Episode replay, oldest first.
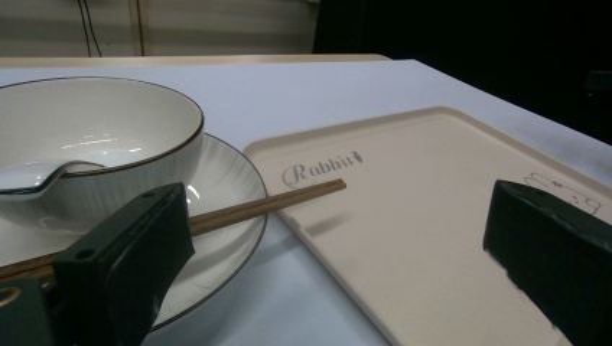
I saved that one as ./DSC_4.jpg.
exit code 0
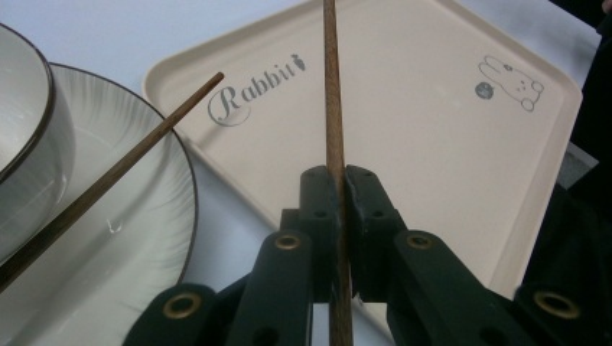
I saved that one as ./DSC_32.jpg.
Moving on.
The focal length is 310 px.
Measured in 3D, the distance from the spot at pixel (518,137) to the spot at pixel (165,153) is 29.6 cm.
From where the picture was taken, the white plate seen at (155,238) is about 14.9 cm away.
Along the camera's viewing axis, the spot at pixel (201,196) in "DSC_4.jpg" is 22.6 cm out.
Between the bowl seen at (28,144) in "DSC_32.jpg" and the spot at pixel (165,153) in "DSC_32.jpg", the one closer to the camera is the bowl seen at (28,144) in "DSC_32.jpg".
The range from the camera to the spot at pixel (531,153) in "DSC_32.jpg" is 27.7 cm.
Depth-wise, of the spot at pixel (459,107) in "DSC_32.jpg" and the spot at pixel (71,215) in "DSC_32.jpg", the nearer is the spot at pixel (71,215) in "DSC_32.jpg".
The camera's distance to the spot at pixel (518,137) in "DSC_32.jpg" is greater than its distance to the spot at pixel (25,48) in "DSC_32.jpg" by 16.7 cm.
